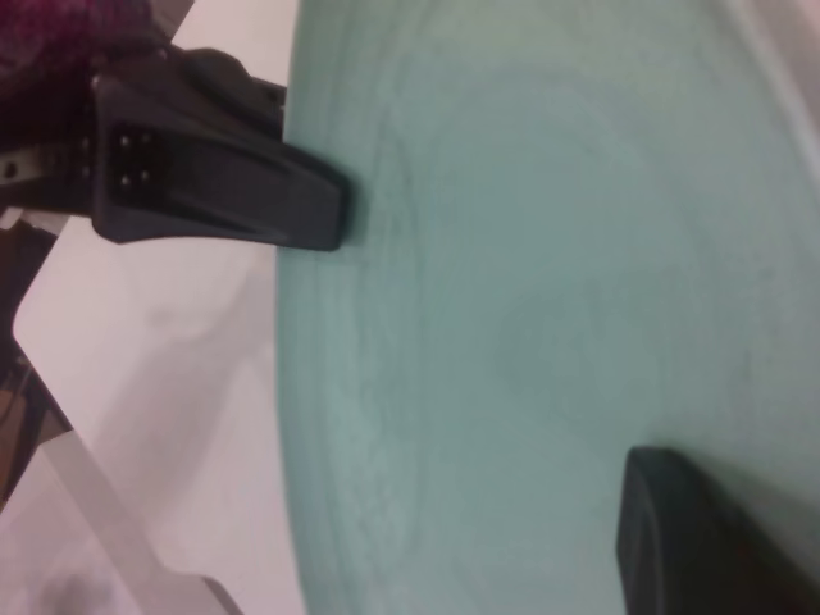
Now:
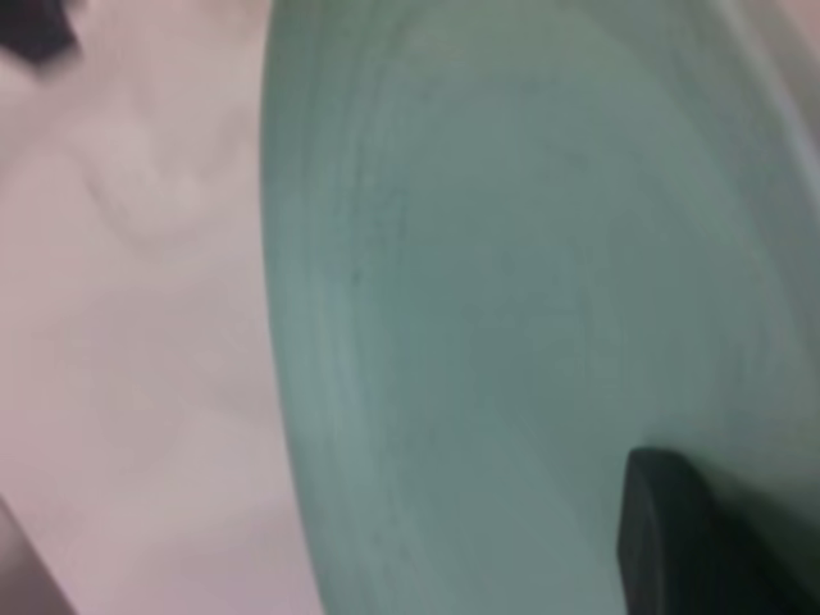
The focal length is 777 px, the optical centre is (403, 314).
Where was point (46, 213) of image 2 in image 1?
[274, 392]
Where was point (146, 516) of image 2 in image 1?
out of view
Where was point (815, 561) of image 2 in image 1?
on the gripper
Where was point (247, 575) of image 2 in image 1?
out of view
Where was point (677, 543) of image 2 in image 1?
on the gripper
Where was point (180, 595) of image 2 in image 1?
out of view
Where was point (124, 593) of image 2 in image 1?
out of view
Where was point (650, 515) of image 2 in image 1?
on the gripper
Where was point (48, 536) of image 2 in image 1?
out of view
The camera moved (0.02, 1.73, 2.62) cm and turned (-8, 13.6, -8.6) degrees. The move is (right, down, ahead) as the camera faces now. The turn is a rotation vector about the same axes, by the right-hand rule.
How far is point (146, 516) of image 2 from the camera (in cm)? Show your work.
In image 1: out of view, so can't triangulate
Depth by eye ≈ 34.1 cm
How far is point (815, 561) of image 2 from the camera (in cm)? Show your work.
In image 1: it moves with the camera, so can't triangulate
Depth by eye ≈ 10.8 cm
